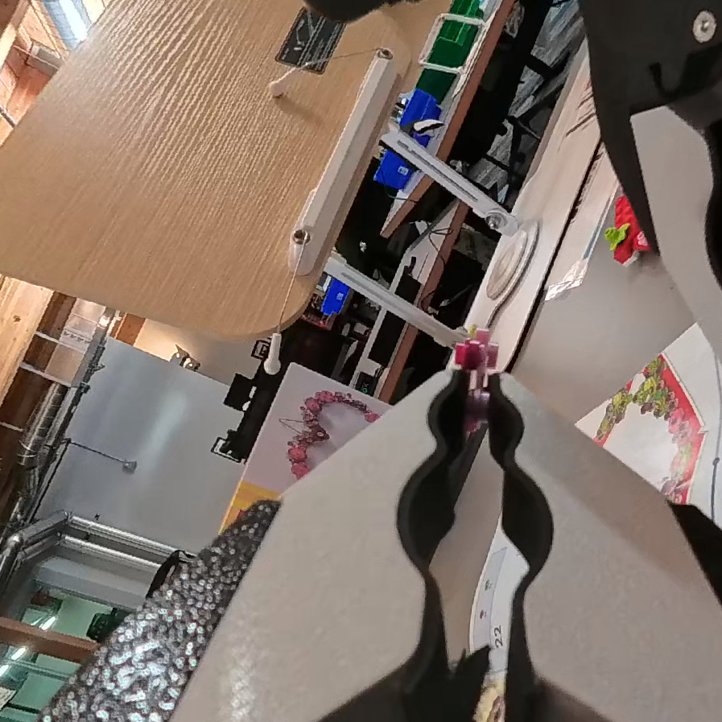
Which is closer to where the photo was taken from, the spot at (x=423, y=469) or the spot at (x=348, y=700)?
From the camera's viewpoint, the closer of the spot at (x=423, y=469) and the spot at (x=348, y=700) is the spot at (x=348, y=700).
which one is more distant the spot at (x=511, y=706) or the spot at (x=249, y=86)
Of the spot at (x=511, y=706) and the spot at (x=249, y=86), the more distant from the viewpoint is the spot at (x=249, y=86).
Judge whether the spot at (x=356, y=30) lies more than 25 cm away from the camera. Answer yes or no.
Yes
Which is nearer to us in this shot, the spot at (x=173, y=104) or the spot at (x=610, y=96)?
Between the spot at (x=173, y=104) and the spot at (x=610, y=96), the one that comes first in depth is the spot at (x=610, y=96).
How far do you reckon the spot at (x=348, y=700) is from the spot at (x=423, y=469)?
Between the spot at (x=348, y=700) and the spot at (x=423, y=469), the distance is 4.2 cm.
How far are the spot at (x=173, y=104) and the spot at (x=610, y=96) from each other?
The direct distance between the spot at (x=173, y=104) and the spot at (x=610, y=96) works out to 43.9 cm.
